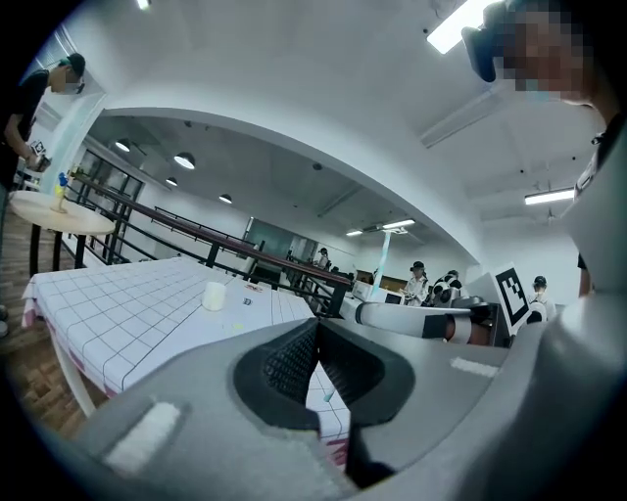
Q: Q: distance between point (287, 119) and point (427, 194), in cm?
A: 208.2 centimetres
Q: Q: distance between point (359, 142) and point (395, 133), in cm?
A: 77.7 centimetres
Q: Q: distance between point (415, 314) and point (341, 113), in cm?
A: 221.7 centimetres
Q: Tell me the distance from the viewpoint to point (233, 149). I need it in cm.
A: 351.9 centimetres
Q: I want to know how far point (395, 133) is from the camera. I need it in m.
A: 1.657 metres
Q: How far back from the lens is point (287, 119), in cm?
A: 124.8 centimetres
